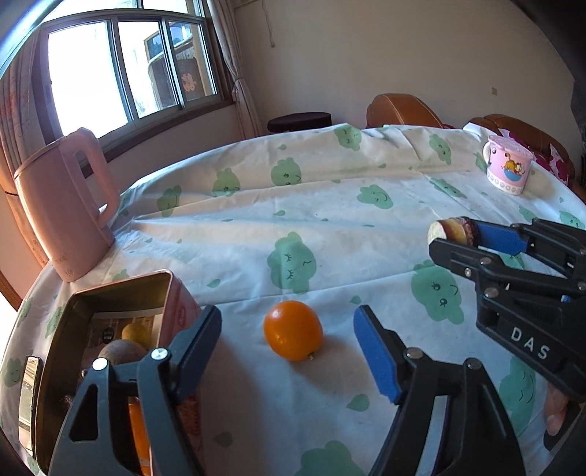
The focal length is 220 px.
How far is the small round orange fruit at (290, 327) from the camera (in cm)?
13.5
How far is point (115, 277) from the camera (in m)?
0.223
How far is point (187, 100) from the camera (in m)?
1.360
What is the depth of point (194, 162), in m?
0.327
